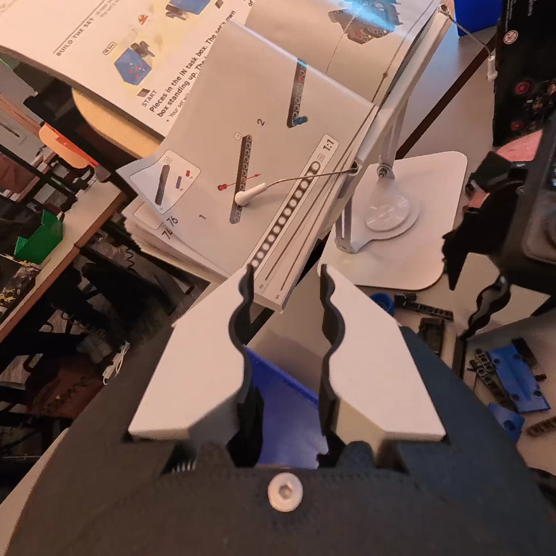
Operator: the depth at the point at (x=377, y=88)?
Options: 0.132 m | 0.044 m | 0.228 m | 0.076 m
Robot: 0.228 m
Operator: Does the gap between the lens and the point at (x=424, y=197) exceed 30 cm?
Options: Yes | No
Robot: Yes
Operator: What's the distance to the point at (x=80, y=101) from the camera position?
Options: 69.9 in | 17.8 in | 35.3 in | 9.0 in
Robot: 9.0 in
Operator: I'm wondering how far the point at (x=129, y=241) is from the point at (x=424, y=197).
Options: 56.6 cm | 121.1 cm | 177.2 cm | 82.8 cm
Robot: 177.2 cm
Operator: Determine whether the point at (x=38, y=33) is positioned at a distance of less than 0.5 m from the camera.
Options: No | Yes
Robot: Yes
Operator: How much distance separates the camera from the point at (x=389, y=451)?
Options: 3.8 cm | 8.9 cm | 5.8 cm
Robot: 5.8 cm
